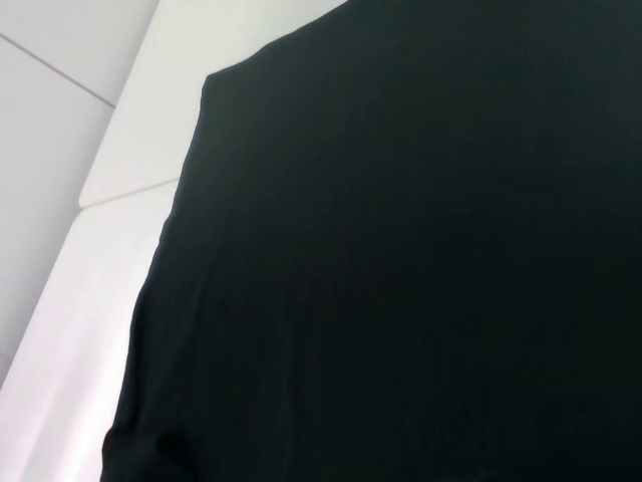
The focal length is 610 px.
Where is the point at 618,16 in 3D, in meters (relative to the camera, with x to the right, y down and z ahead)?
(0.165, -0.128, 0.348)

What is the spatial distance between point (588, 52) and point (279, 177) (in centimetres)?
25.0

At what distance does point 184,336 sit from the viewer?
1.628 ft

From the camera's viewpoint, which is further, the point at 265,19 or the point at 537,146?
the point at 265,19

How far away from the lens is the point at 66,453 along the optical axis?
585 mm

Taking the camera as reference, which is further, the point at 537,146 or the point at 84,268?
the point at 84,268

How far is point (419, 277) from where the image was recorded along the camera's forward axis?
14.22 inches

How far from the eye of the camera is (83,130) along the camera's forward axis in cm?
91.9

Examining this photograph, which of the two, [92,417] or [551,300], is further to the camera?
[92,417]

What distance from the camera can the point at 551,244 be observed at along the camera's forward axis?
1.036 ft

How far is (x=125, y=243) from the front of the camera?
2.293ft

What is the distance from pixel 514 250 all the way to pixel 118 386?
0.402 metres

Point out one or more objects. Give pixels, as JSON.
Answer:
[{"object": "shirt", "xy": [421, 261]}]

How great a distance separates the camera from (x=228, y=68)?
26.93 inches

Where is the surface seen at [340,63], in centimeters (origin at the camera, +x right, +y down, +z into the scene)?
(1.1, -15.4, 52.4)

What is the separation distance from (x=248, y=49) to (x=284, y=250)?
0.327m

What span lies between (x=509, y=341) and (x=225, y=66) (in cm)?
52.5

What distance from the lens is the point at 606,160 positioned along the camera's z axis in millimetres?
315
